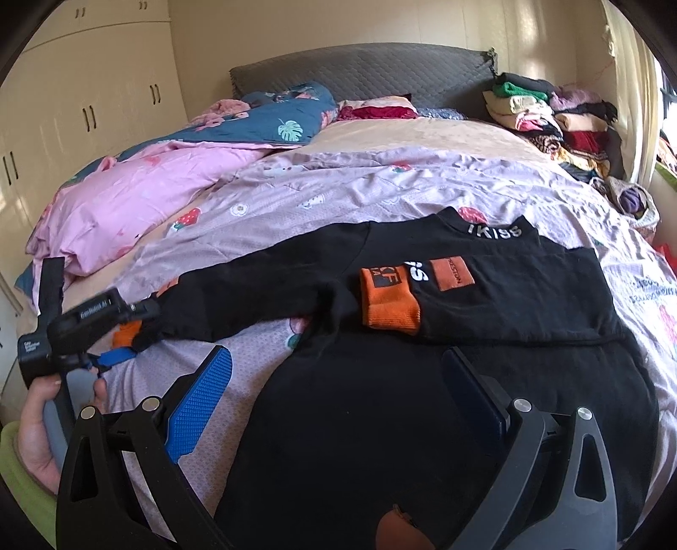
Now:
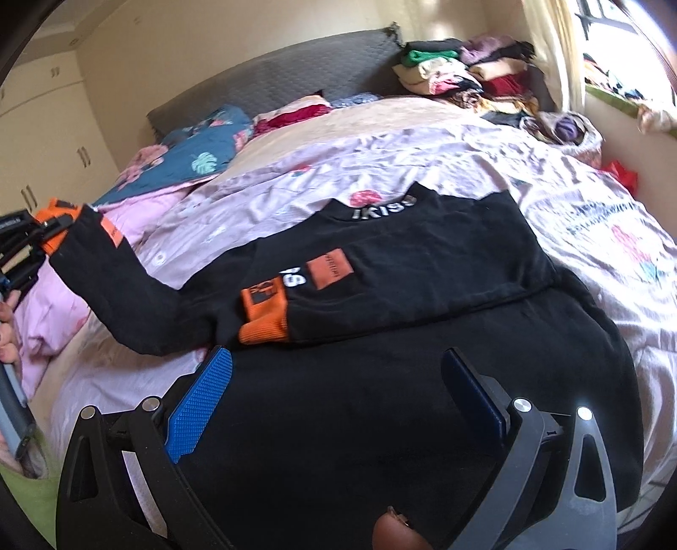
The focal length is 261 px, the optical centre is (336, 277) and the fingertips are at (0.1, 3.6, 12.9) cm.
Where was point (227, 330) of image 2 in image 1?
[341, 306]
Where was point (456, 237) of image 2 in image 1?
[554, 278]
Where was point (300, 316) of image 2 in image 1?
[432, 312]
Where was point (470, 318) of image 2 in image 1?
[564, 351]
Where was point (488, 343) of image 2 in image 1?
[576, 374]
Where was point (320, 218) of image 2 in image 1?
[437, 222]
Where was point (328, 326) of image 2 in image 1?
[458, 329]
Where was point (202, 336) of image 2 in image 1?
[304, 307]
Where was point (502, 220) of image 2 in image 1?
[588, 274]
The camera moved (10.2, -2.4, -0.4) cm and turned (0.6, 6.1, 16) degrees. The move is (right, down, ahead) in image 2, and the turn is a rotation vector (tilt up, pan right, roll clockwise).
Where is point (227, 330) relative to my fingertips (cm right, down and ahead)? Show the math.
In image 1: (341, 306)
Lens distortion: too large to triangulate
Depth ≈ 24.9 cm
Right of the camera ≈ -11.3 cm
Down from the camera ≈ 5.5 cm
From the fingertips = (right, down, depth) - fingertips = (-11.3, 5.5, 24.9) - (0.1, 3.6, 12.9) = (-11.4, 1.9, 12.0) cm
If I closed now, would that point be between the fingertips? no
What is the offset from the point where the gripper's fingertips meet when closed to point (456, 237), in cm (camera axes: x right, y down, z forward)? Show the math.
In image 1: (554, 278)
Lens distortion: too large to triangulate
Depth ≈ 27.7 cm
Right of the camera ≈ 14.0 cm
Down from the camera ≈ -4.7 cm
From the fingertips = (right, down, depth) - fingertips = (14.0, -4.7, 27.7) - (0.1, 3.6, 12.9) = (13.9, -8.3, 14.8) cm
If I closed now, would that point be between the fingertips? no
